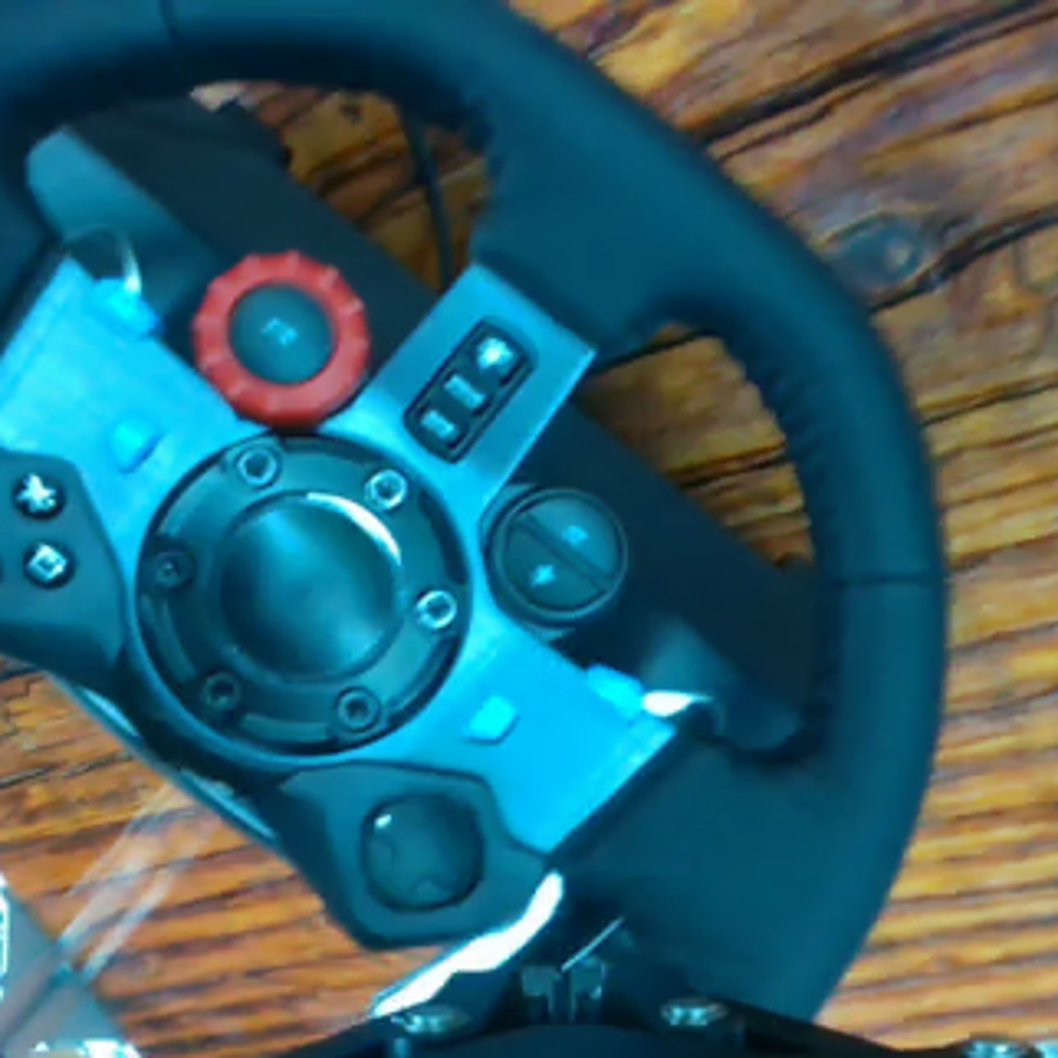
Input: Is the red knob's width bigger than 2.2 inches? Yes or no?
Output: No
